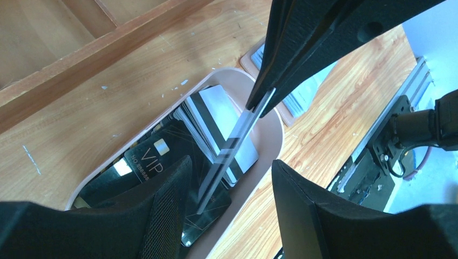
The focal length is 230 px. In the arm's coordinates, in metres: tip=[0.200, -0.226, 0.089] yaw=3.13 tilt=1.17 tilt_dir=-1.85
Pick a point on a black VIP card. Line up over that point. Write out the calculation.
Black VIP card: pixel (170, 144)
Going straight down, the gripper lands at: (198, 165)
Error right in the picture: about -0.024 m
Error up in the picture: about 0.016 m
Picture right, in the arm's axes = (cos(yaw), sin(yaw)) = (cos(3.13), sin(3.13)) = (-1.000, 0.012)
Picture up, in the arm's axes = (-sin(yaw), cos(yaw)) = (-0.012, -1.000)
Move = error right * picture right + error up * picture up = -0.024 * (-1.000, 0.012) + 0.016 * (-0.012, -1.000) = (0.024, -0.016) m
New position = tip + move = (0.200, -0.226) + (0.024, -0.016) = (0.224, -0.242) m
Distance to move = sqrt(0.024^2 + (-0.016)^2) = 0.029 m
Lined up before moving (within 0.02 m)? 0.029 >= 0.02, so no
